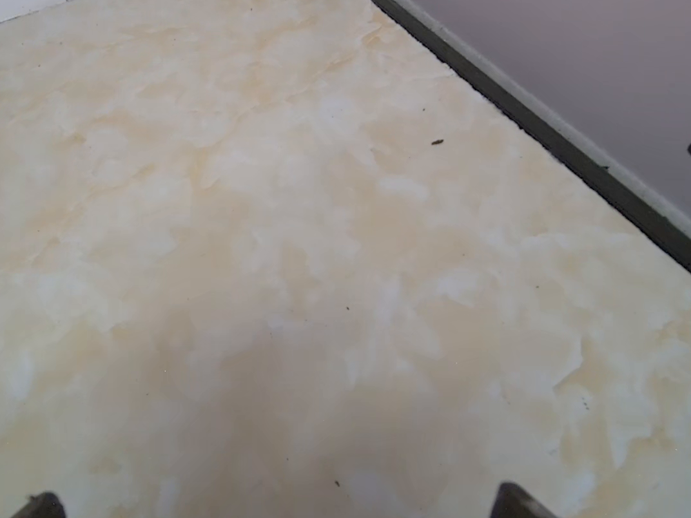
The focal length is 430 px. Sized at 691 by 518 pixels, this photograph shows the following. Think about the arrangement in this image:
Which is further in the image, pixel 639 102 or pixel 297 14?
pixel 297 14

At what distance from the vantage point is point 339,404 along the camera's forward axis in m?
0.17

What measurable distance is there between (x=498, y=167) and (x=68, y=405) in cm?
22.9

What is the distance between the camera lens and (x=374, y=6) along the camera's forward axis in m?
0.32

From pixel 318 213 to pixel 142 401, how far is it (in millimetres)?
116

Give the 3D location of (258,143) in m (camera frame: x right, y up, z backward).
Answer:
(-0.052, 0.063, -0.247)

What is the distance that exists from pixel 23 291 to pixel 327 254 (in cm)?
14.8

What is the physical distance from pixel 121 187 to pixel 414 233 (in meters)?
0.16

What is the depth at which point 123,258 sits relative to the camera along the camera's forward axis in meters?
0.20

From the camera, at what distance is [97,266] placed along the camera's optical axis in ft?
0.65

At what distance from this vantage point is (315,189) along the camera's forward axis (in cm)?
22.9

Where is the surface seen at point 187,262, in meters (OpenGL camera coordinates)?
(-0.078, -0.001, -0.201)

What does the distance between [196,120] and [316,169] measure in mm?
84

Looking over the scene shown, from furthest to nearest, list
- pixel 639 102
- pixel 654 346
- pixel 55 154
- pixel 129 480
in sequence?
pixel 639 102
pixel 55 154
pixel 654 346
pixel 129 480

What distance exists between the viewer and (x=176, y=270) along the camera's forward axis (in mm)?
198

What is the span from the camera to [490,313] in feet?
0.64

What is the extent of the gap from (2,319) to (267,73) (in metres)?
0.20

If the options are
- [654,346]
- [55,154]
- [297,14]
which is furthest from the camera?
[297,14]

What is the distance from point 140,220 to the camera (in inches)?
8.39

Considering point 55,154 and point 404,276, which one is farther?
point 55,154

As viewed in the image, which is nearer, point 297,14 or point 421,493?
point 421,493

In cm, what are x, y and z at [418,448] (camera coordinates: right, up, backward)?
(2.5, -6.4, -16.4)

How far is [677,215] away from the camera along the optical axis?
279 millimetres
